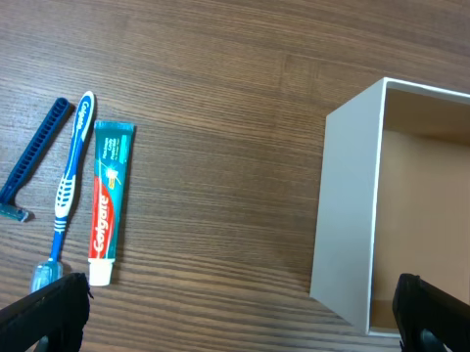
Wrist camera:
<question>Suppose the toothpaste tube is slid to the left in the camera's view while the gripper stays still. Relative to the gripper, is the toothpaste tube moving away from it or toward it? Return JSON.</question>
<answer>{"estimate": "away from it"}</answer>
<question>In the camera's view, which way, right or left, should the toothpaste tube be pushed to move it away from the gripper? Return JSON.</question>
<answer>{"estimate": "left"}</answer>
